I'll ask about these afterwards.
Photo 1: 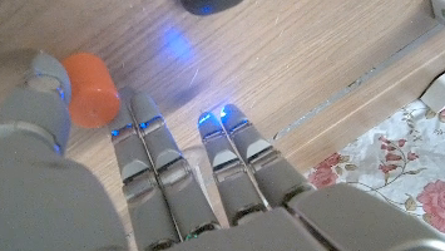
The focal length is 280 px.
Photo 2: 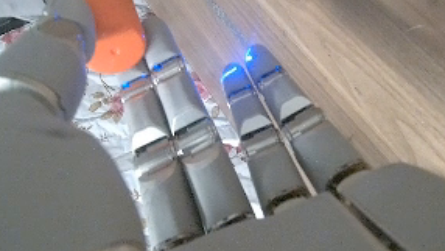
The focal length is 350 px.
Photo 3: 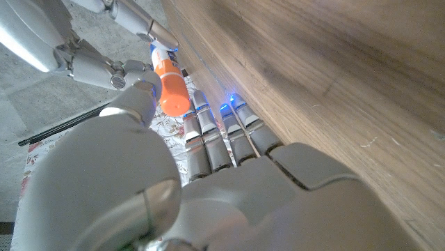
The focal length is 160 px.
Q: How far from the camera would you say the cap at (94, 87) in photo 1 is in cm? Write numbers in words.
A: thirteen centimetres
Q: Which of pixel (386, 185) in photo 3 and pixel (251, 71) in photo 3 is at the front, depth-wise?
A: pixel (386, 185) in photo 3
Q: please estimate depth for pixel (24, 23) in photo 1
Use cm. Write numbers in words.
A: twelve centimetres
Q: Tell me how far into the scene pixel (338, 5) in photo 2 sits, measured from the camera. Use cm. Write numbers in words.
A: twenty-three centimetres
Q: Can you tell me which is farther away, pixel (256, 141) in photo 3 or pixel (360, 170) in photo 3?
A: pixel (360, 170) in photo 3
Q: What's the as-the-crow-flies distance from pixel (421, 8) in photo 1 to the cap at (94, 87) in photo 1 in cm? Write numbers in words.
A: thirty-three centimetres
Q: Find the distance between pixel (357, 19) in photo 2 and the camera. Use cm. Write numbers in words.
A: twenty-two centimetres
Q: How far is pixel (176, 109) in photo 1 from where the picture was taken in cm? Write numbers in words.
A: twenty-one centimetres
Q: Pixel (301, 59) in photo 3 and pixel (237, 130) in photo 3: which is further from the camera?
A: pixel (301, 59) in photo 3
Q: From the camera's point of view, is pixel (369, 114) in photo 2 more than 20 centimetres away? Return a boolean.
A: true
